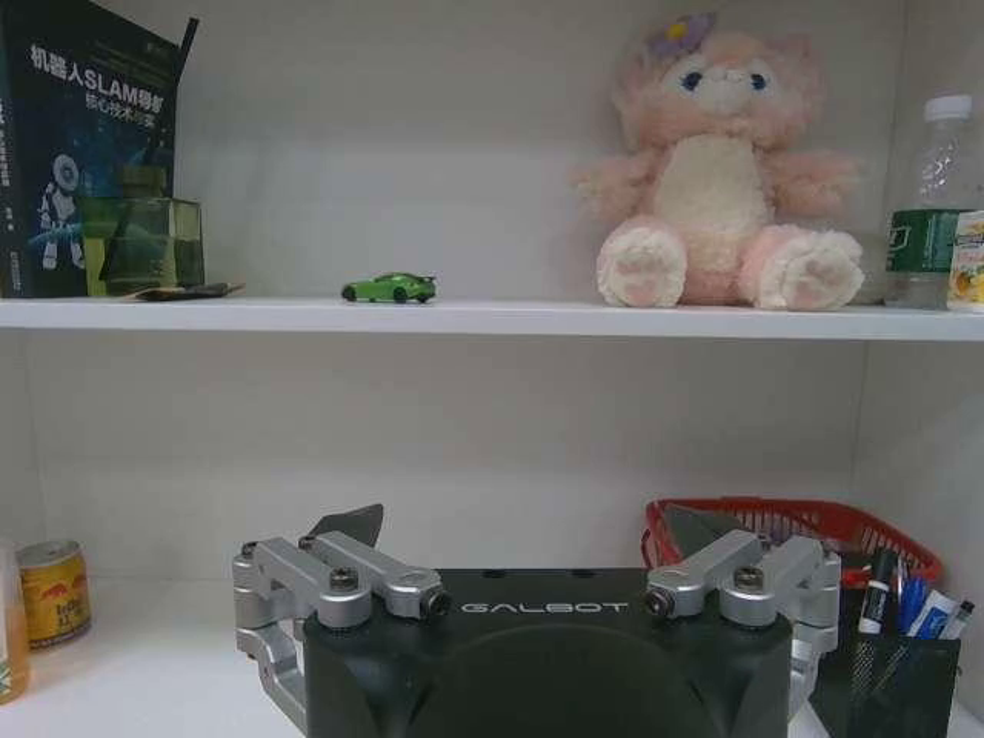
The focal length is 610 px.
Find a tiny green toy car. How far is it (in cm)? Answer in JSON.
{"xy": [388, 286], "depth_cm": 48.9}
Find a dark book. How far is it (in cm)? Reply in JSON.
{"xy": [85, 146], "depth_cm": 53.3}
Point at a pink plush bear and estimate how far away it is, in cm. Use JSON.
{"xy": [723, 171], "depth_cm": 52.6}
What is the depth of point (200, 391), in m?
0.690
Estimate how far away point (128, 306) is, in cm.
43.7
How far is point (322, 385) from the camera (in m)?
0.688
